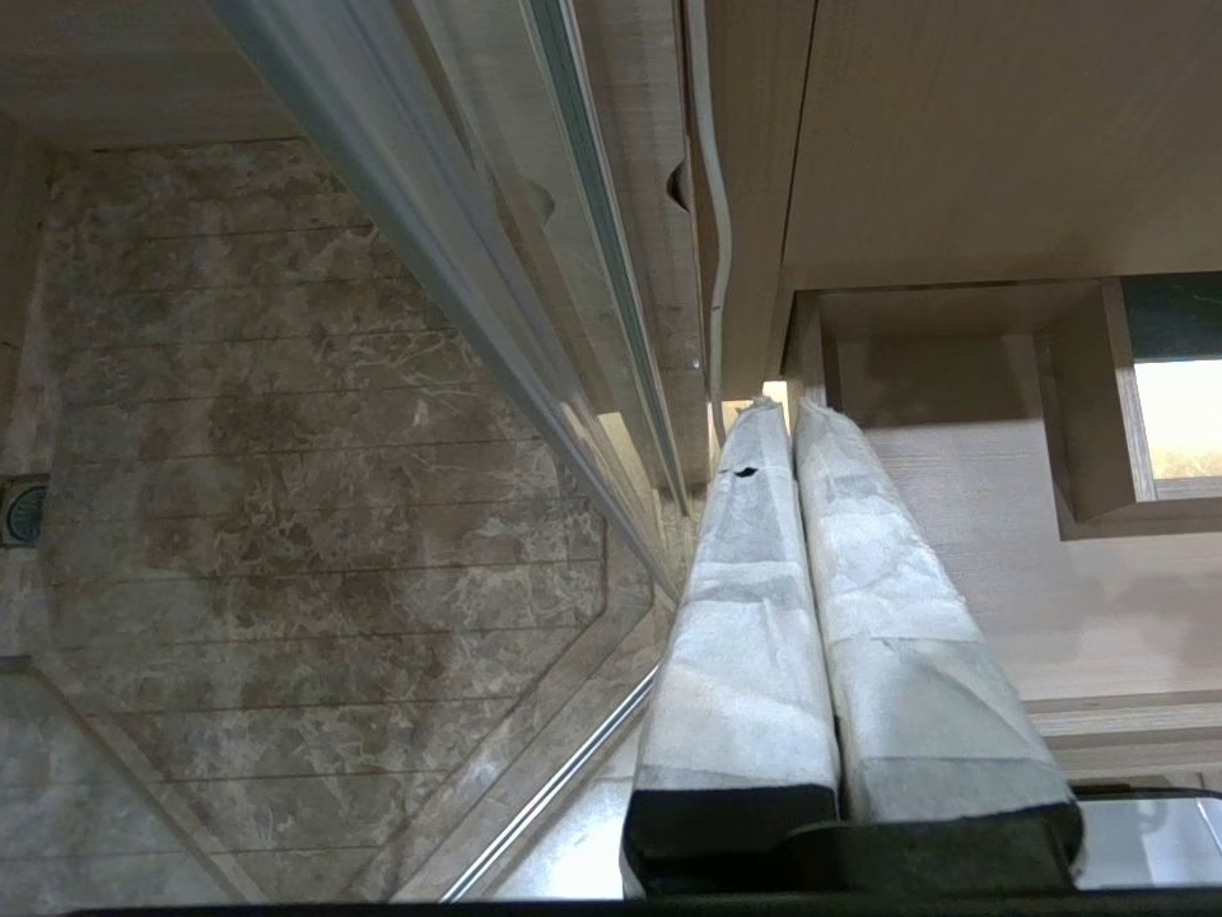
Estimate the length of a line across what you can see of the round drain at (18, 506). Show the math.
Physical size ≈ 8.9 cm
Edge pixels: (11, 548), (24, 474)
Apparent size = √((24 - 11)² + (548 - 474)²) = 75 px
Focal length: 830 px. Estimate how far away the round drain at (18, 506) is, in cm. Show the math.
Distance = focal length · physical size / apparent size = 830 · 8.9 / 75 = 98.5 cm
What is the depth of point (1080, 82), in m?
0.39
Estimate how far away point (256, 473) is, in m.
0.99
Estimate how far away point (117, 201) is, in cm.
108.8
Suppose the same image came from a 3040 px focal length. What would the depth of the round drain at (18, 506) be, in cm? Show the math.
Distance = focal length · physical size / apparent size = 3040 · 8.9 / 75 = 360.7 cm
